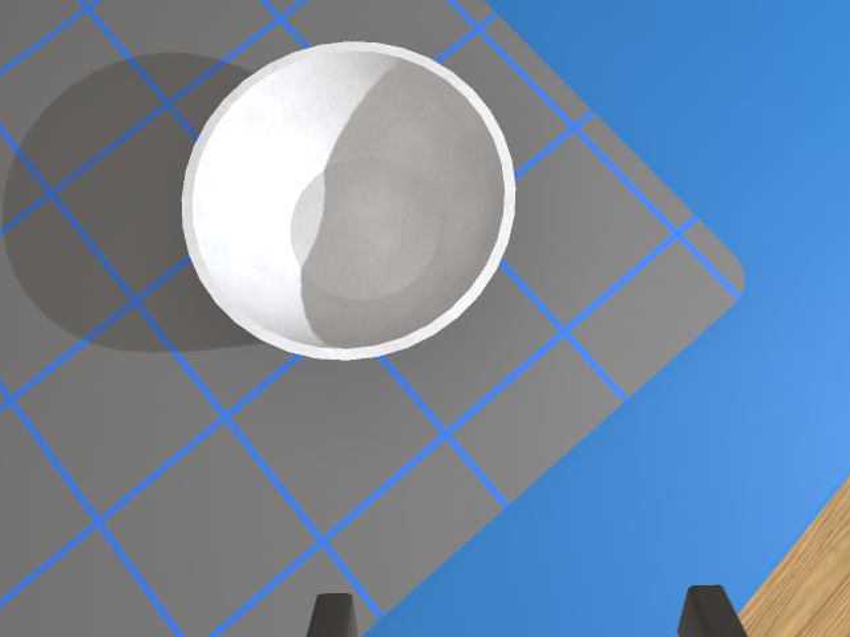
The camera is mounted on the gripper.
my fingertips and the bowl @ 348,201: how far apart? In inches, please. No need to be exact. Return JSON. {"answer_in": 6}
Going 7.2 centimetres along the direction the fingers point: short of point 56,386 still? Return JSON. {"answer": true}
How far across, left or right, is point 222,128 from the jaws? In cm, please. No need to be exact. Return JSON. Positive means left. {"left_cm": 7}
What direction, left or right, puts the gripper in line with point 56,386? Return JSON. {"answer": "left"}
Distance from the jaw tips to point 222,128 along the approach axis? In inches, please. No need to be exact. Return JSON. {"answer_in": 5}
